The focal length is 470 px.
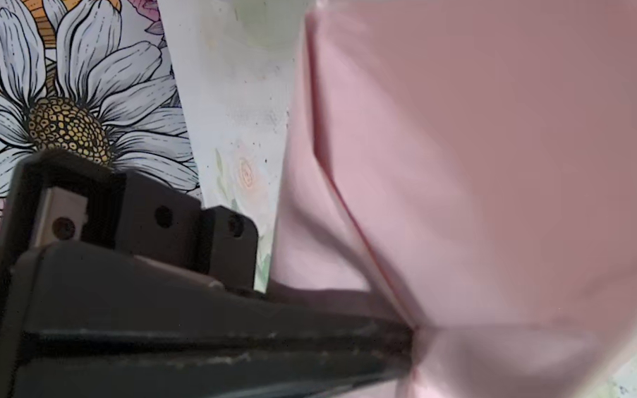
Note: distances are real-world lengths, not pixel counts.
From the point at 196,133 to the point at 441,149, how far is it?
1.937ft

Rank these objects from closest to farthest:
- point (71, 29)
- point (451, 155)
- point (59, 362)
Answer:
1. point (451, 155)
2. point (59, 362)
3. point (71, 29)

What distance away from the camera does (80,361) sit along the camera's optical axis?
0.106 metres

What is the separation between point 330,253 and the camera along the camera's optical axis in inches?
4.31

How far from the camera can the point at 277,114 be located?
42.7 centimetres

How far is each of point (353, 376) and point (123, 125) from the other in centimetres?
67.1

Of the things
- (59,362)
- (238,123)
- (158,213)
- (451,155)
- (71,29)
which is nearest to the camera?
(451,155)

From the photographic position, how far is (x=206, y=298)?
103 mm

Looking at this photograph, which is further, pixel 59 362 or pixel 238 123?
pixel 238 123

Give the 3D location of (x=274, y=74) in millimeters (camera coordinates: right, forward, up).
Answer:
(-33, 414, 95)

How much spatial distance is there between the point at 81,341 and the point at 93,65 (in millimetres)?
631

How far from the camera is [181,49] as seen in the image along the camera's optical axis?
1.981 ft

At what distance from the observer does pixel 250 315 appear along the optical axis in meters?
0.099

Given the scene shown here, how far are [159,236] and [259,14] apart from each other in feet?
0.969

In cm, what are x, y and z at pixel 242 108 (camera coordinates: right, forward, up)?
(-7.0, 49.3, 8.1)

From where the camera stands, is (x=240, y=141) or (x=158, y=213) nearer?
(x=158, y=213)

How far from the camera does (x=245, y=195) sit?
21.56 inches

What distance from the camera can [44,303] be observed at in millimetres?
112

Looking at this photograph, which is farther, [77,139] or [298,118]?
[77,139]

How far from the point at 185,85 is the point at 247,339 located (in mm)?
569

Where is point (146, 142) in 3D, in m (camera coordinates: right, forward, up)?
(-0.231, 0.713, 0.069)

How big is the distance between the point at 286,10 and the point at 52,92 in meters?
0.411

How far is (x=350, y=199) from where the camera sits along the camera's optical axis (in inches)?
3.86
